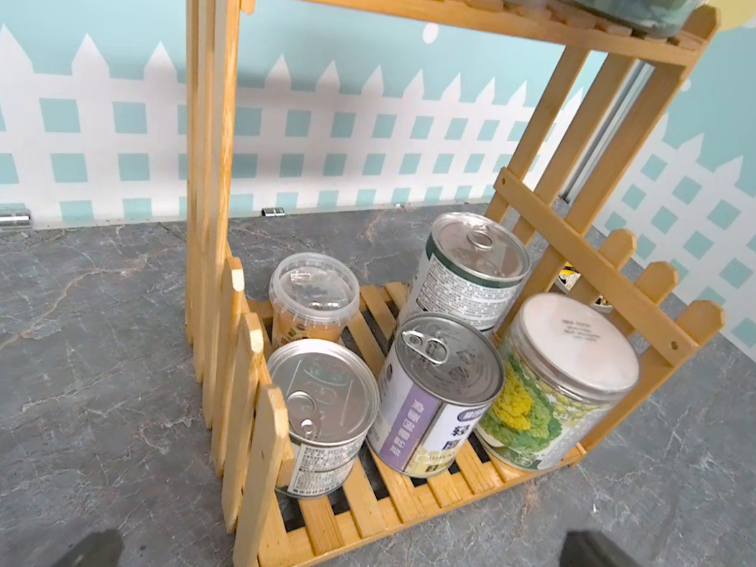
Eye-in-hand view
How far forward of the tool tip is the jar at <566, 354>, along the tool axis? Report lengths in m.
0.191m

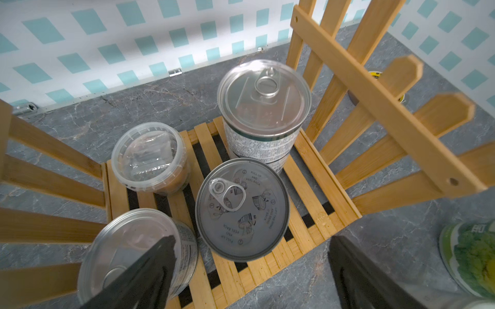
How far forward of the tool tip is the tin at <243, 206>, along the tool axis? Report lengths in m.
0.042m

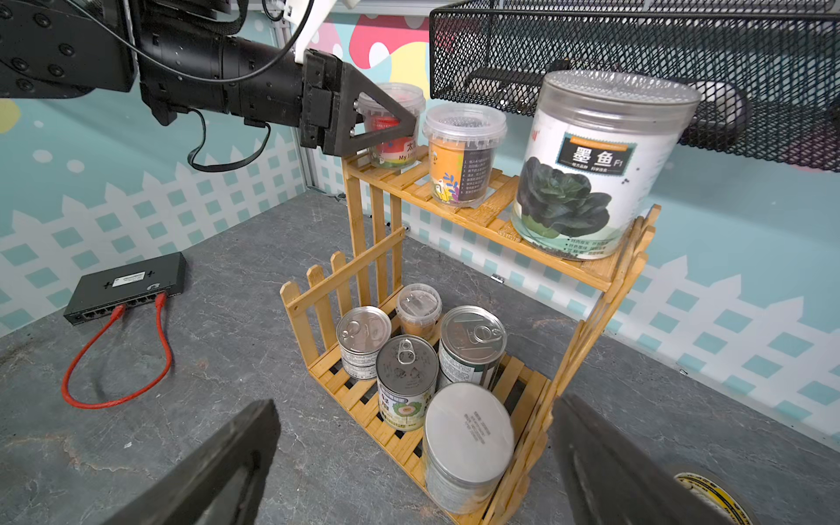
How far forward of the tool tip is the small tub at <465, 130>, along the tool axis? Report lengths in m.
0.175m

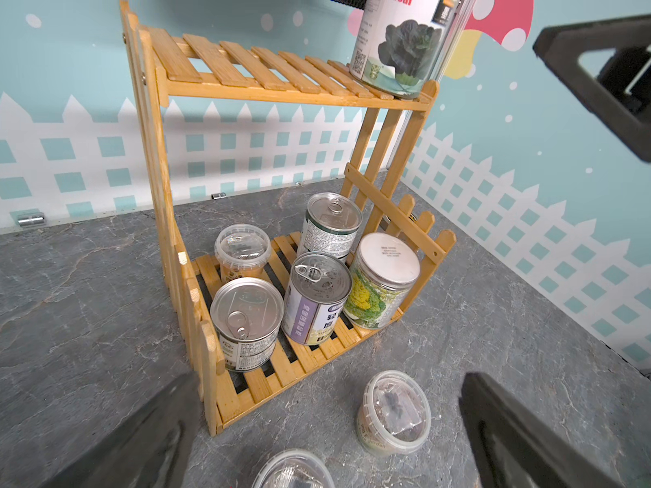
How far forward of the tool tip is the printed jar at <386, 266>, along the tool axis? Report lengths in m.
0.223m

